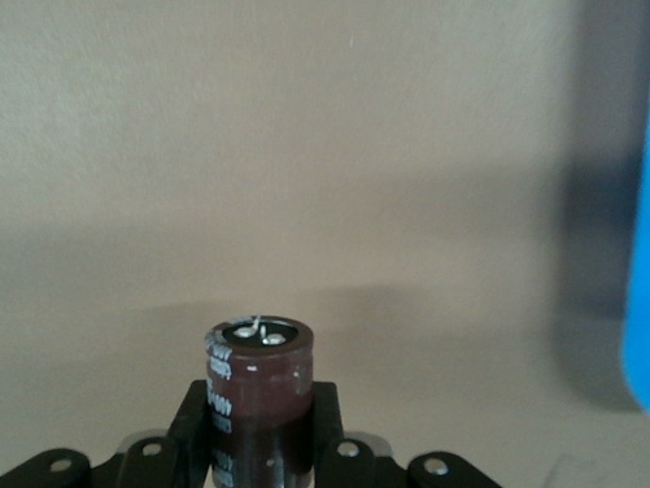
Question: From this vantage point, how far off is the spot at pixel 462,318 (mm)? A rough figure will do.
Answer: Estimated at 222 millimetres.

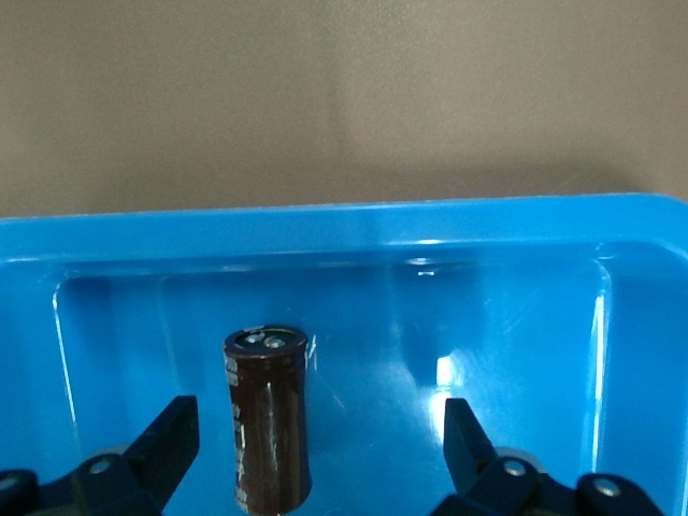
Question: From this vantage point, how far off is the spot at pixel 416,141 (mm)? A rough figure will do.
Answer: Estimated at 151 millimetres.

